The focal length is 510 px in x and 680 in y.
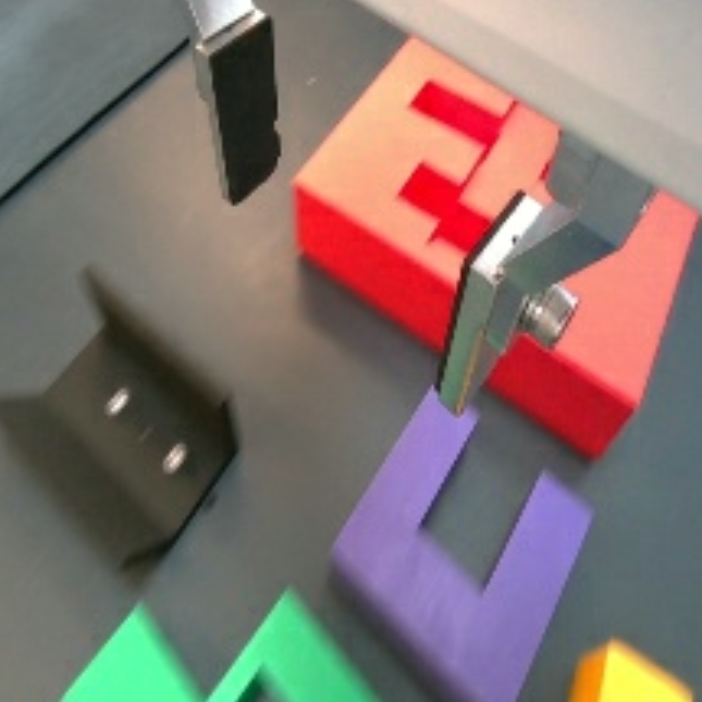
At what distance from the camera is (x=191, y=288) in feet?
1.202

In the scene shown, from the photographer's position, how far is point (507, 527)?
0.301m

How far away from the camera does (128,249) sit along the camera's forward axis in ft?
1.246

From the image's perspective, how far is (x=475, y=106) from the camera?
390 mm

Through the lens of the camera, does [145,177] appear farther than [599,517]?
Yes

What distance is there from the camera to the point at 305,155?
435 mm

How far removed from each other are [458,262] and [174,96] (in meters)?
0.304

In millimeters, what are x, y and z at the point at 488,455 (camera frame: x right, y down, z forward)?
(85, 49, 320)

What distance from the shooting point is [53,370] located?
330 millimetres

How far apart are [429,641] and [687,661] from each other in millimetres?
144

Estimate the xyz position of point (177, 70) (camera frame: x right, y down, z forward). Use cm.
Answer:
(-16.6, -20.2, 48.1)

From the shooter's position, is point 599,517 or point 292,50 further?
point 292,50

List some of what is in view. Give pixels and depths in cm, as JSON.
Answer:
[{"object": "board", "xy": [471, 217], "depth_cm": 35.8}]

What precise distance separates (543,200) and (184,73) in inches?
13.32

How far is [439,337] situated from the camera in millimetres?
341

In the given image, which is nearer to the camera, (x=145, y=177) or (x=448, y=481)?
(x=448, y=481)

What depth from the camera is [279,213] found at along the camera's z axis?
1.324 ft

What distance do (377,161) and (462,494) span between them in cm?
17.5
